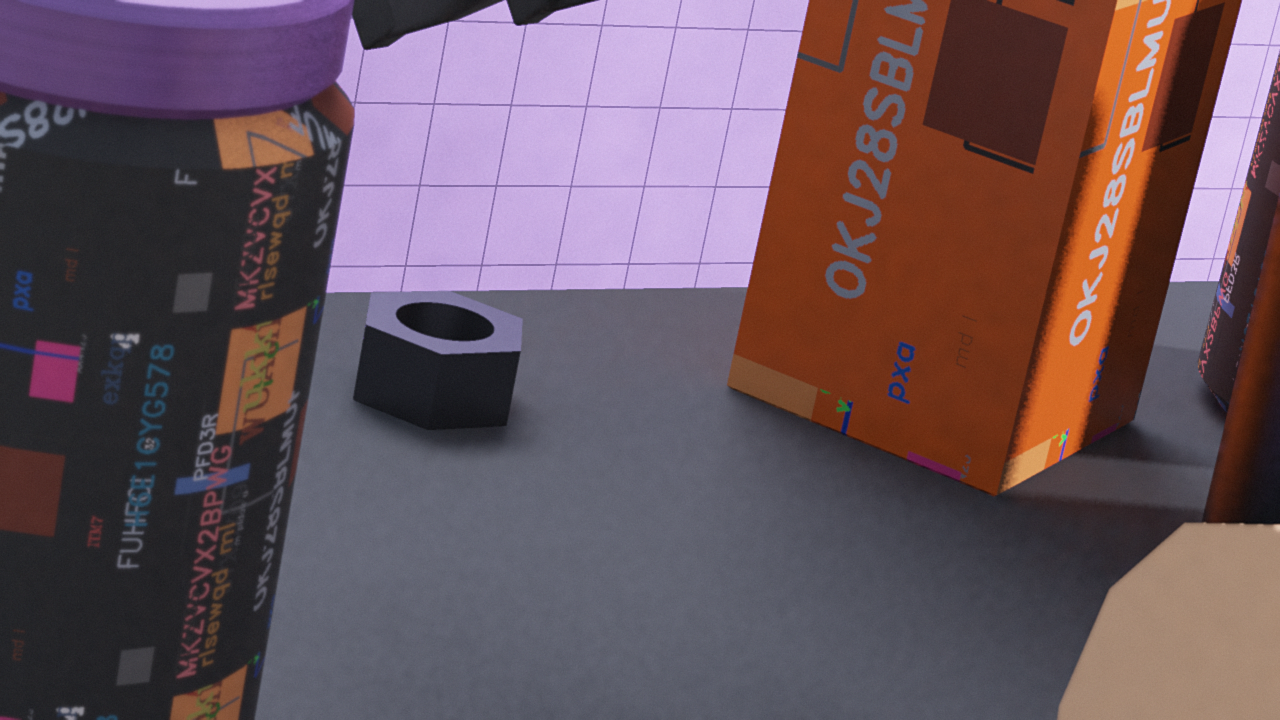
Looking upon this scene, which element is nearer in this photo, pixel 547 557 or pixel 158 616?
pixel 158 616

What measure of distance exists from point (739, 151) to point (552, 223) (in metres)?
0.073

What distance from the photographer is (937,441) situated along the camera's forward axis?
0.756 metres

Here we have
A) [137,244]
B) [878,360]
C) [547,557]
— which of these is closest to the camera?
[137,244]

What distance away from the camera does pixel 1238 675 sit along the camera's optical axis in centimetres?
33.7

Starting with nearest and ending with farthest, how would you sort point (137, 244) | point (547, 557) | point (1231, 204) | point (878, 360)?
1. point (137, 244)
2. point (547, 557)
3. point (878, 360)
4. point (1231, 204)

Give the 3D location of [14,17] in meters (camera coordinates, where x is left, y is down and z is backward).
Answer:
(0.079, -0.043, -0.451)

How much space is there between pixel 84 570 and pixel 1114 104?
1.039ft

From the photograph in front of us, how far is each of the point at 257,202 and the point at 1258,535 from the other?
17.4 cm

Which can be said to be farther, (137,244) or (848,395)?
(848,395)

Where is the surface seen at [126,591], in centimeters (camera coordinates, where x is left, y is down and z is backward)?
(6.9, 3.1, -48.0)

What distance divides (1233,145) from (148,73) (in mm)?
936

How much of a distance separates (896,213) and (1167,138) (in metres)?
0.063

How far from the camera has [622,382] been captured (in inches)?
30.44

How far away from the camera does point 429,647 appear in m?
0.637

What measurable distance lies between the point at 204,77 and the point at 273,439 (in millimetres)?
57

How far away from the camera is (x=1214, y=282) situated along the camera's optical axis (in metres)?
0.915

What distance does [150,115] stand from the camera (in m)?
0.458

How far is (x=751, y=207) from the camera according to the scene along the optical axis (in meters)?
1.249

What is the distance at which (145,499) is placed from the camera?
0.475 meters

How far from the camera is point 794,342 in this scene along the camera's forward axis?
2.525 feet

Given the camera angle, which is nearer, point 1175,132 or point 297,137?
point 297,137

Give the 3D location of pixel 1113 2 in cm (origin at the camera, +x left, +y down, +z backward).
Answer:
(-9.4, -7.1, -71.3)
